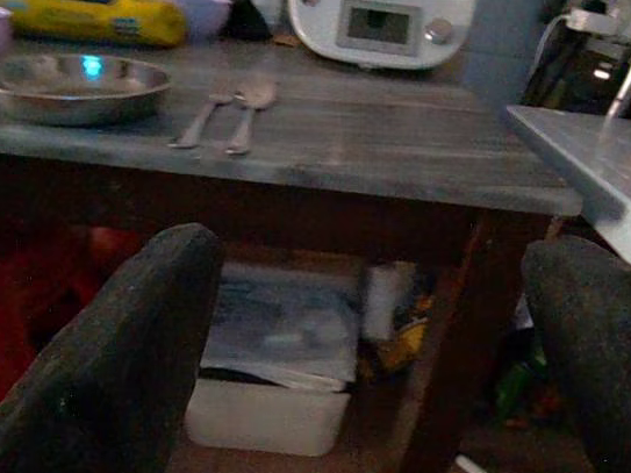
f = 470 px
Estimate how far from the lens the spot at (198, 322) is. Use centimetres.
It's about 8.8 centimetres away.

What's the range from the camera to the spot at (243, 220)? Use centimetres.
I'd estimate 40.9 centimetres.

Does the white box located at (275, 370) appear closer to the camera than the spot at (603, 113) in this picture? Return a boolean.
false

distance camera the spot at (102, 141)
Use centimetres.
I'd say 36.8 centimetres.

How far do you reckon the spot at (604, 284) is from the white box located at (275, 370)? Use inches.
Roughly 30.0 inches.

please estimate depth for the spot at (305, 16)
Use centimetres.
Looks like 68.8 centimetres.

